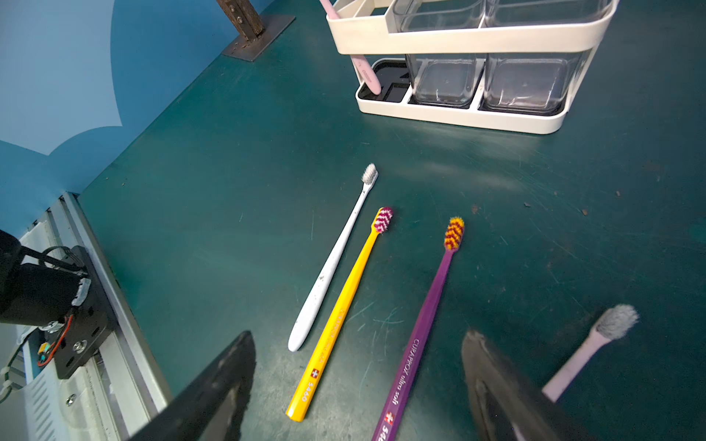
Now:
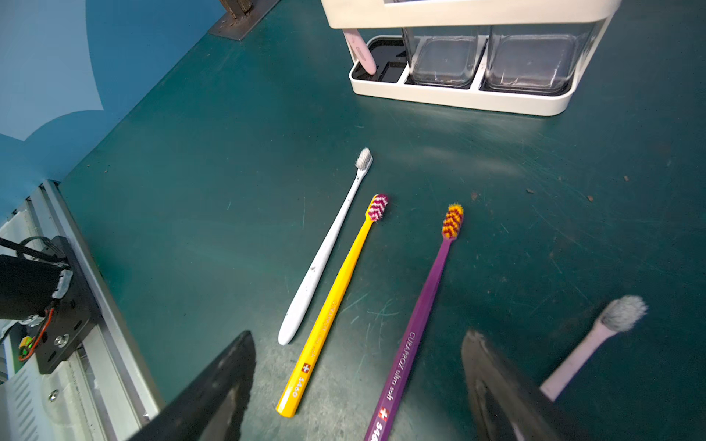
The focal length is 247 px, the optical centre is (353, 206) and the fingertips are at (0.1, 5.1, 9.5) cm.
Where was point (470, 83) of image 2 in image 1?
[469, 103]
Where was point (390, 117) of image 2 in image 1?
[394, 134]
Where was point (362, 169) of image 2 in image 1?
[368, 183]
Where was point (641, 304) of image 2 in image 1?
[633, 313]
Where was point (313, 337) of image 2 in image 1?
[321, 344]
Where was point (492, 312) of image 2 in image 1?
[492, 320]
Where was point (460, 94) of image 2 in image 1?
[461, 113]
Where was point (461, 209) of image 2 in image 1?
[462, 222]
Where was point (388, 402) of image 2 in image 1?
[394, 406]
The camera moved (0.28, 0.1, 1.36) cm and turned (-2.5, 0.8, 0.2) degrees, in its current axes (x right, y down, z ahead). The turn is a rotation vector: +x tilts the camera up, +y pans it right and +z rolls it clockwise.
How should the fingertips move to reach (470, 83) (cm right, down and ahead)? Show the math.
Match in image 1: (469, 103)
Lens distortion: small
Corrected for the turn = (469, 103) rotated by (2.5, -0.8, -0.2) degrees = (467, 90)
Parallax in y = 90 - 83 = 7 px, too small to triangulate
Depth ~ 25.4 cm
Right of the camera ~ 12.0 cm
Down from the camera ~ -11.7 cm
From the fingertips = (right, down, depth) - fingertips = (12.0, -11.7, 25.4) - (0.1, 5.1, 9.5) = (11.9, -16.8, 15.9) cm
Between the fingers? no
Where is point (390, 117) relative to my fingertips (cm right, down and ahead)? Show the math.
Match in image 1: (394, 134)
Lens distortion: small
Corrected for the turn = (394, 134) rotated by (2.5, -0.8, -0.2) degrees = (391, 122)
Parallax in y = 122 - 117 = 5 px, too small to triangulate
Depth ~ 28.7 cm
Right of the camera ~ 4.3 cm
Down from the camera ~ -9.6 cm
From the fingertips = (right, down, depth) - fingertips = (4.3, -9.6, 28.7) - (0.1, 5.1, 9.5) = (4.2, -14.7, 19.2) cm
Between the fingers? no
